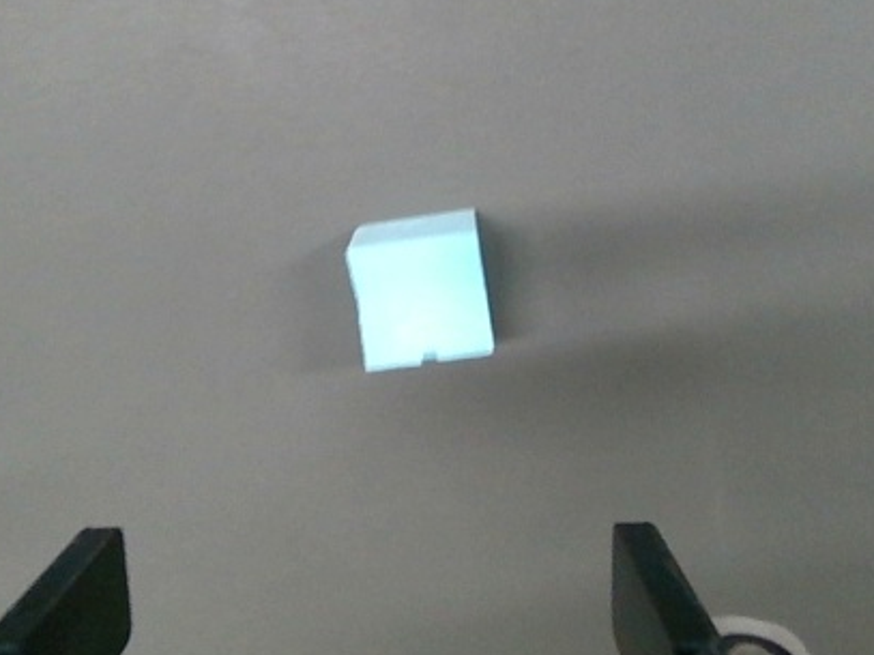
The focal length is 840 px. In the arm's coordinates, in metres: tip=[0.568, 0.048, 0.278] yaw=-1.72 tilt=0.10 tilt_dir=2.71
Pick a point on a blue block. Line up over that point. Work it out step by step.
Blue block: pixel (424, 290)
Where the gripper would land: (415, 316)
Gap right in the image ≈ 0.003 m
Gap up in the image ≈ 0.011 m
Image right, in the arm's axes = (cos(yaw), sin(yaw)) = (cos(-1.72), sin(-1.72)) = (-0.149, -0.989)
Image up, in the arm's axes = (-sin(yaw), cos(yaw)) = (0.989, -0.149)
Move = gap right × image right + gap up × image up = 0.003 × (-0.149, -0.989) + 0.011 × (0.989, -0.149) = (0.010, -0.005) m
New position = tip + move = (0.568, 0.048) + (0.010, -0.005) = (0.578, 0.043) m
Length of the move = √(0.010² + (-0.005)²) = 0.011 m
Lined up before moving (within 0.02 m)? 0.011 < 0.02, so yes
